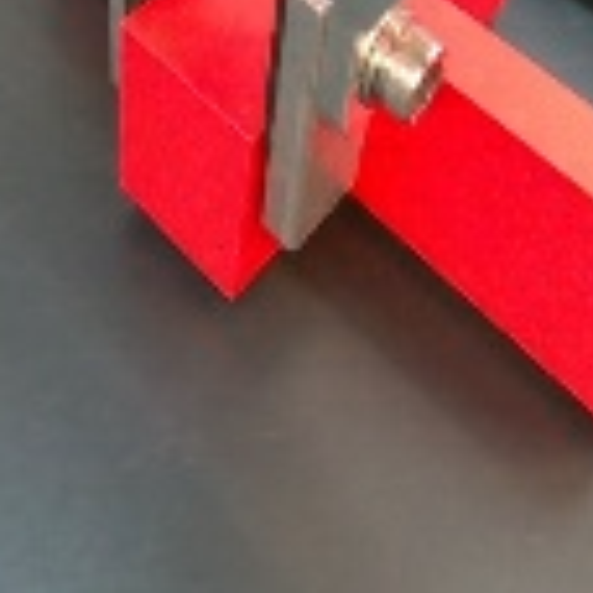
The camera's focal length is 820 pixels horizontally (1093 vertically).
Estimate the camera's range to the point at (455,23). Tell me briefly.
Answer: About 162 mm.
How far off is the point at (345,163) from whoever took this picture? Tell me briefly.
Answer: Looks like 150 mm.
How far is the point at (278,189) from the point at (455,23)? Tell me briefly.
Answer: Just about 47 mm.
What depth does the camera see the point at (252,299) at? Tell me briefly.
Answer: It's roughly 156 mm from the lens.
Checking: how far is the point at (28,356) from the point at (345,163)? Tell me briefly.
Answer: Somewhere around 63 mm.
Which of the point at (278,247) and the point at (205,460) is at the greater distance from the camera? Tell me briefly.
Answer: The point at (278,247) is farther.
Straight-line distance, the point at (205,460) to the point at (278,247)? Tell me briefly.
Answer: Best guess: 37 mm.
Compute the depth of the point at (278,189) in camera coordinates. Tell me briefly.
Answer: The camera is 140 mm from the point at (278,189).
